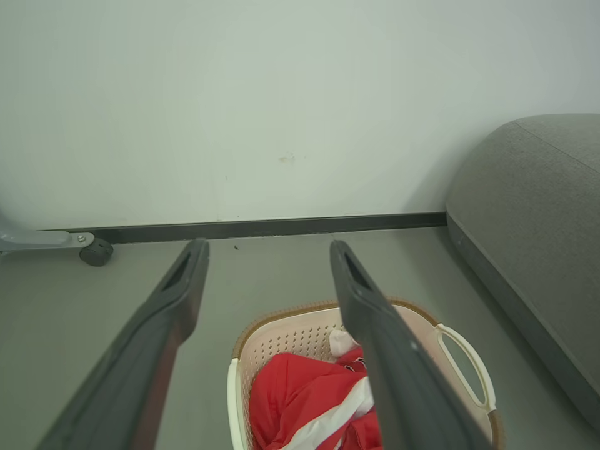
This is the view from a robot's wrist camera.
depth of point [300, 355]
(Unit: metres) Answer in JSON.

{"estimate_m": 0.475}

depth of the basket seen at [267, 322]
(Unit: metres) Answer in JSON.

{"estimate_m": 0.405}

depth of point [318, 205]
(Unit: metres) Answer in JSON.

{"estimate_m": 0.723}

depth of the clothing seen at [296, 399]
(Unit: metres) Answer in JSON.

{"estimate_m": 0.386}

depth of point [229, 140]
(Unit: metres) Answer in JSON.

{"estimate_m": 0.580}

depth of point [305, 346]
(Unit: metres) Answer in JSON.

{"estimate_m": 0.468}

Depth of point [211, 83] from the viewer? (Unit: metres) Answer in JSON.

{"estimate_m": 0.510}

